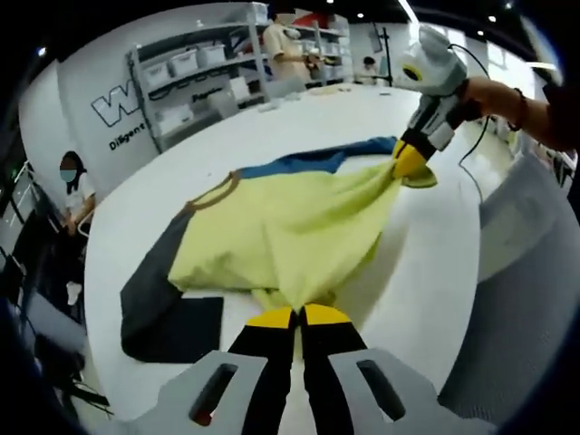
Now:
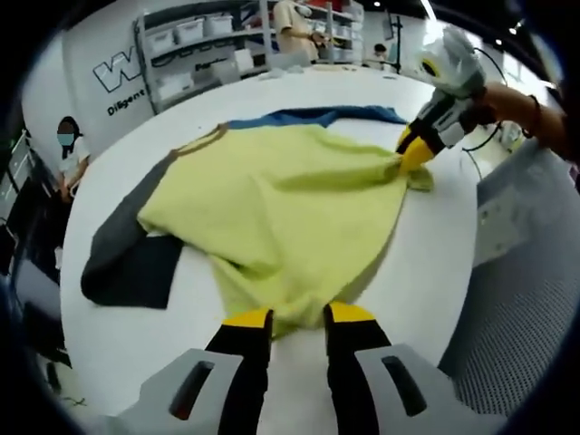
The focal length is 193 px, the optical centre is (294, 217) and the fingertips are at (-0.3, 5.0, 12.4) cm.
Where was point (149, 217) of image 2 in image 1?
[180, 277]
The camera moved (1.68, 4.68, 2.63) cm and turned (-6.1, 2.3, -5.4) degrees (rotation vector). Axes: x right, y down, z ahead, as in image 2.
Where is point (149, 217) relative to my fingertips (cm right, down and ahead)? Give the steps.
Same point in image 1: (180, 277)
Lens distortion: too large to triangulate
Depth by eye ≈ 19.6 cm
Right of the camera ≈ -18.6 cm
Down from the camera ≈ 0.1 cm
Offset = (right, down, depth) - fingertips = (-18.6, 0.1, 19.6) - (-0.3, 5.0, 12.4) = (-18.3, -4.9, 7.2) cm
Between the fingers? no
